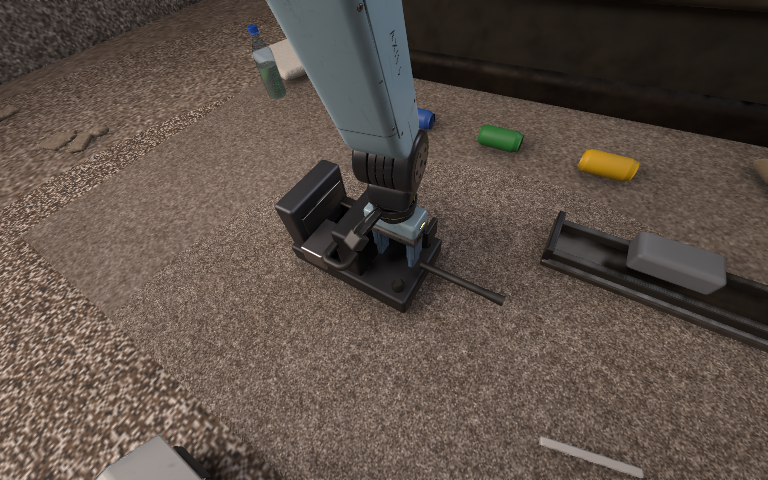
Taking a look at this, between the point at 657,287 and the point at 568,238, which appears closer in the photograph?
the point at 657,287

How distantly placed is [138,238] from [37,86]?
154.0 centimetres

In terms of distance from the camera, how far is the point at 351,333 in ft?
1.933

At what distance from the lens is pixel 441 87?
1.122 m

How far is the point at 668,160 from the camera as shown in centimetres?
79.6

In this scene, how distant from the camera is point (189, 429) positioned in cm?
53.1

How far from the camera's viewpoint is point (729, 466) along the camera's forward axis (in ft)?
1.400

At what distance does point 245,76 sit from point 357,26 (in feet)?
4.888

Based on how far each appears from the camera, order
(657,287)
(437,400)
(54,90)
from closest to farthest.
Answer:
(437,400), (657,287), (54,90)

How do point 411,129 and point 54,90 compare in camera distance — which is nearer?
point 411,129

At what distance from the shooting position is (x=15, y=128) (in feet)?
4.127

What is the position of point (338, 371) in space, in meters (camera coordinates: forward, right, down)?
(0.549, -0.085, 0.247)

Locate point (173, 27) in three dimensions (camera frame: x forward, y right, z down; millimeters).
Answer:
(1876, -1351, -1364)

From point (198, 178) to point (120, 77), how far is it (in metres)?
1.130

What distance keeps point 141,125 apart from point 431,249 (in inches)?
51.53

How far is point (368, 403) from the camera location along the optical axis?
51.3 cm

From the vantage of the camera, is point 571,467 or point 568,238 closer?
point 571,467

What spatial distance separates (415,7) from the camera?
102.4cm

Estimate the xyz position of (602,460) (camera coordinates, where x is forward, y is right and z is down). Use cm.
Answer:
(43.5, 32.5, 32.8)

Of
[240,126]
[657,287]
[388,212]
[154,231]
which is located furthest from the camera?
[240,126]

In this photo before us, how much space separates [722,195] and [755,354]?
0.411m

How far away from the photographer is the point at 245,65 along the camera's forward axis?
1.440m

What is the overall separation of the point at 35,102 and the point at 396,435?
7.046 feet
